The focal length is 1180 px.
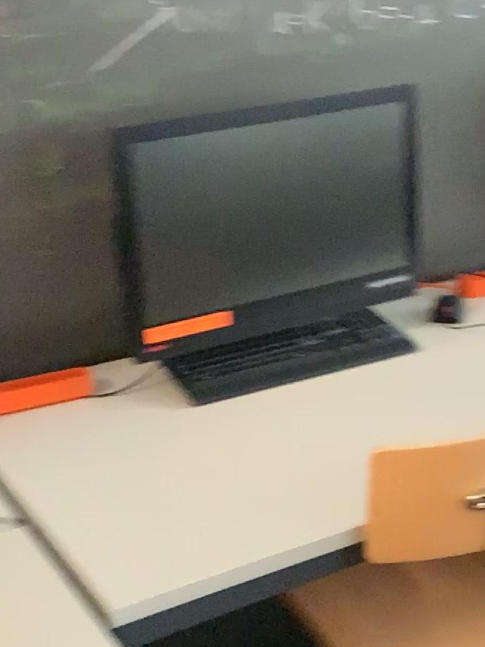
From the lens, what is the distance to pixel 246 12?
2084 millimetres

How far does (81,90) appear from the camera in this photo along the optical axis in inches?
77.5

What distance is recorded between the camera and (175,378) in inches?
79.3

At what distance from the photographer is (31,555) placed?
5.04 ft

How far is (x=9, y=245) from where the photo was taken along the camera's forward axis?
1993 mm

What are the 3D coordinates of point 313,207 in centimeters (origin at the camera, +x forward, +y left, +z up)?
(203, -12, 20)

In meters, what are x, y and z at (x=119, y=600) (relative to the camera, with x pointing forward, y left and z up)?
(1.44, 0.15, -0.34)

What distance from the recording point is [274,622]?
8.35ft

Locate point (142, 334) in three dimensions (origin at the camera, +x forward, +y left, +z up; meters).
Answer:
(1.97, 0.17, -0.02)

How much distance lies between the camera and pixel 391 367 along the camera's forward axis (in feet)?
6.75

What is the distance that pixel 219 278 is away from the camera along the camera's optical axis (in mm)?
1976

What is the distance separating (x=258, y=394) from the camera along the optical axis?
77.5 inches
